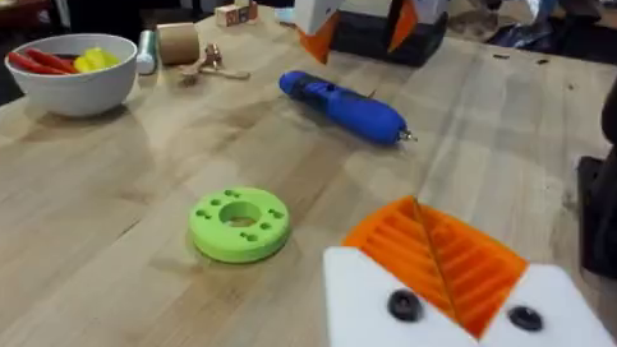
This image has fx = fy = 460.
Which object lies further away from the lens, the spot at (465, 171) or the spot at (238, 14)? Return JSON.
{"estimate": "spot at (238, 14)"}

Which object lies further away from the lens, the spot at (449, 163) or the spot at (184, 100)? Return JSON.
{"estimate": "spot at (184, 100)"}

Which object lies further away from the lens, the spot at (107, 299) or the spot at (593, 166)? Return JSON.
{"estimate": "spot at (593, 166)"}

Estimate the camera's range to the spot at (45, 133). Report lengths in centimetres. Return JSON.
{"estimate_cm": 55.8}

need distance the spot at (184, 100) to the spot at (465, 171)
Report lengths in centimetres. Return JSON.
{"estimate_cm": 38.4}

Can you measure the spot at (449, 163) to the spot at (593, 166)? Report lengths in centimetres. Return JSON.
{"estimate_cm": 15.8}

What is the Euclidean distance between the spot at (107, 299) and the spot at (45, 133)? Report lengths in centimetres. Return JSON.
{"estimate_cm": 29.9}

